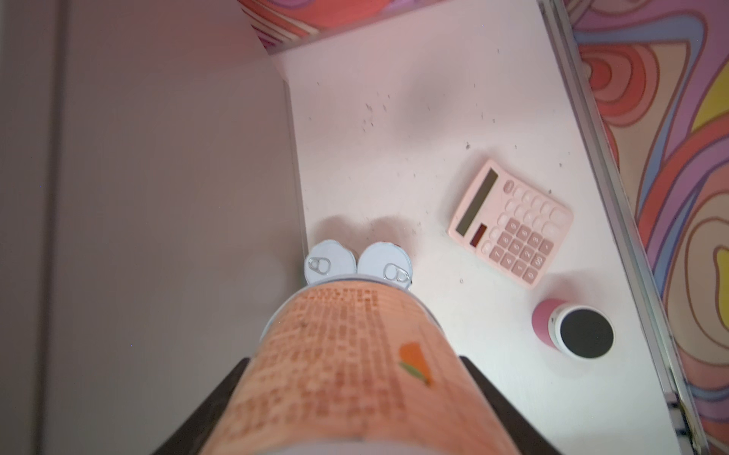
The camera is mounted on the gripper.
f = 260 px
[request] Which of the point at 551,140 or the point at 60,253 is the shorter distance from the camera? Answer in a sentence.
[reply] Of the point at 551,140 and the point at 60,253, the one in front from the camera's view is the point at 60,253.
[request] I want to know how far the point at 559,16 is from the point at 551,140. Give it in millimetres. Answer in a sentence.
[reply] The point at 559,16 and the point at 551,140 are 243 mm apart.
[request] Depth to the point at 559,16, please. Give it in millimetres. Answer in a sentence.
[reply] The z-distance from the camera to the point at 559,16 is 452 mm.
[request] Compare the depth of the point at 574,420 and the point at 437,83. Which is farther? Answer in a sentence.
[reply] As for the point at 574,420 and the point at 437,83, the farther away is the point at 437,83.
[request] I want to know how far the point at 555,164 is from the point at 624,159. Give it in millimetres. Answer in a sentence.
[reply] The distance separating the point at 555,164 and the point at 624,159 is roughly 117 mm.
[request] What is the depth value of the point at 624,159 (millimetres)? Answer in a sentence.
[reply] Judging by eye, the point at 624,159 is 393 mm from the camera.
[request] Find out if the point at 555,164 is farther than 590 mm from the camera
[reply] No
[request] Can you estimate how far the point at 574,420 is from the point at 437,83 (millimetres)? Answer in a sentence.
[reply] The point at 574,420 lies at a distance from the point at 437,83 of about 498 mm.
